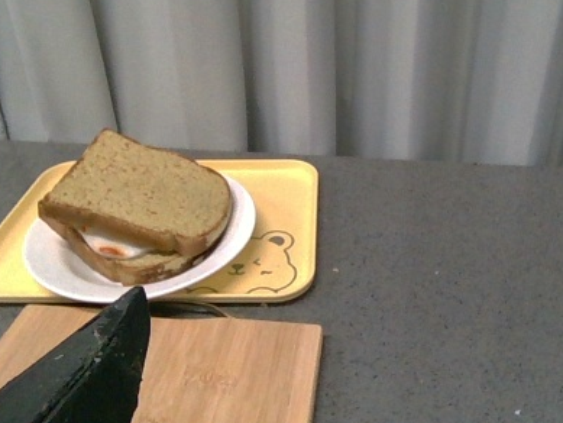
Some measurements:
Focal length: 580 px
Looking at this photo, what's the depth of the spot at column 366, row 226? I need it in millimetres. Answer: 584 mm.
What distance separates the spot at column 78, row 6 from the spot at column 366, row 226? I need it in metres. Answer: 0.402 m.
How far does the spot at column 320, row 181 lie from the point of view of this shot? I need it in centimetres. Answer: 66.4 cm.
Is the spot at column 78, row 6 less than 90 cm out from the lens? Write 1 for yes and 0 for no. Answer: 1
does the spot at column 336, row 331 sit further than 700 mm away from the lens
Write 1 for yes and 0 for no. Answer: 0
